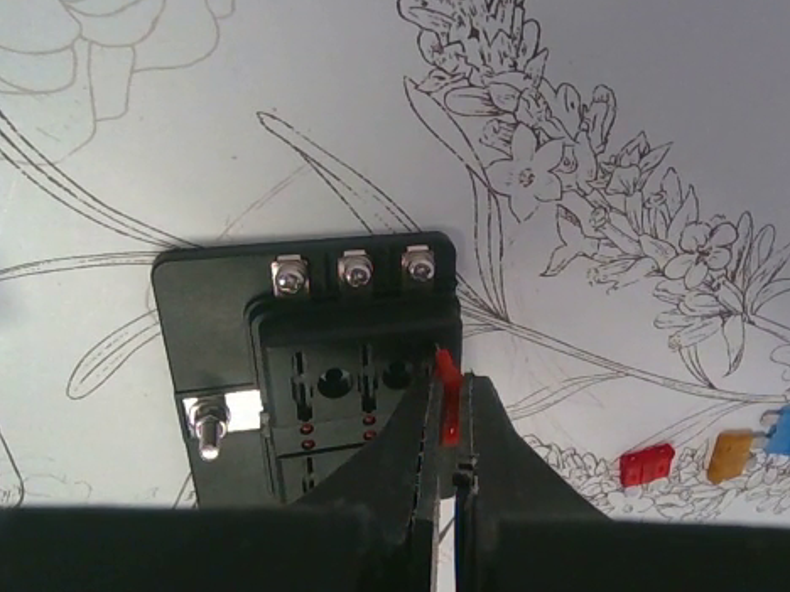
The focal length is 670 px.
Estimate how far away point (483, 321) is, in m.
0.182
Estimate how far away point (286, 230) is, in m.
0.155
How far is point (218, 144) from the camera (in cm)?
14.2
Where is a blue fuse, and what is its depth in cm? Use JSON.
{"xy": [787, 425], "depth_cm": 23.3}
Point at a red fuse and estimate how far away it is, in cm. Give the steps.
Position in the image: (645, 464)
Edge pixels: (620, 472), (672, 458)
Size in pixels = √((672 - 620)² + (472 - 458)²) = 54 px
Real size ≈ 1.9 cm
Depth = focal length · real size / size in pixels = 670 · 1.9 / 54 = 23.6 cm
